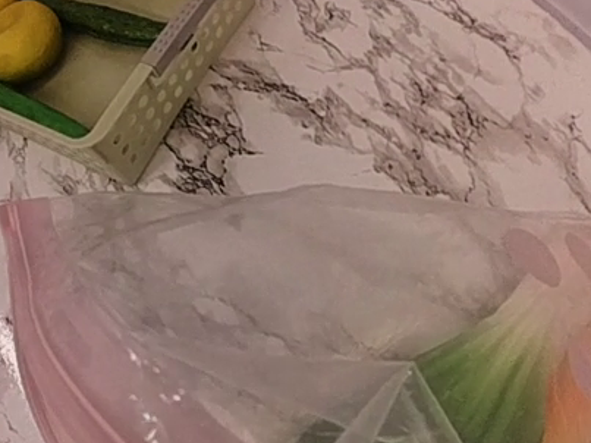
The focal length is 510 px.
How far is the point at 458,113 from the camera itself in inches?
13.84

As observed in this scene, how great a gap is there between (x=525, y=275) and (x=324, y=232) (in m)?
0.137

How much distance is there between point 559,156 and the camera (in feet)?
1.100

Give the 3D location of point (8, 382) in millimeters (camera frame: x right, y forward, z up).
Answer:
(-208, 312, -114)

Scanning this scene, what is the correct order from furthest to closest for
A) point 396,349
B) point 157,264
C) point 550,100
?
point 550,100 → point 157,264 → point 396,349

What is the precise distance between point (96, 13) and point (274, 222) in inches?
9.28

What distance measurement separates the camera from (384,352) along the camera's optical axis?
0.295 metres

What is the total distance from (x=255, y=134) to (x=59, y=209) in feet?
0.512

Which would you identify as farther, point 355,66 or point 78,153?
point 355,66

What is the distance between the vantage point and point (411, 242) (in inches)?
12.66

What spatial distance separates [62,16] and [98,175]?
16.0cm

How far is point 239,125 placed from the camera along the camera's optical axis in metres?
0.361

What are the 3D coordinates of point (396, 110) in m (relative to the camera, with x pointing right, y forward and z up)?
(0.073, 0.356, 0.080)

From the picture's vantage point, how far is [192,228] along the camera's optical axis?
0.336m

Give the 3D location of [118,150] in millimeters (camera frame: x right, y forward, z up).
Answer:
(-110, 300, 45)

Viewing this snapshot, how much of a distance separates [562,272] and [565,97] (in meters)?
0.142

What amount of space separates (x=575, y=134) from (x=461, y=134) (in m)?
0.094

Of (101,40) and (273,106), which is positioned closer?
(273,106)

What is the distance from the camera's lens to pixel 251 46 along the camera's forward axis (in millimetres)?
384

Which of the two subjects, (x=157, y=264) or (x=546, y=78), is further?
(x=546, y=78)

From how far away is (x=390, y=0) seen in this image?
1.282 ft

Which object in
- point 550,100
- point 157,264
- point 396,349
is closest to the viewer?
point 396,349

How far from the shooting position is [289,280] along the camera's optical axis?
32.1cm
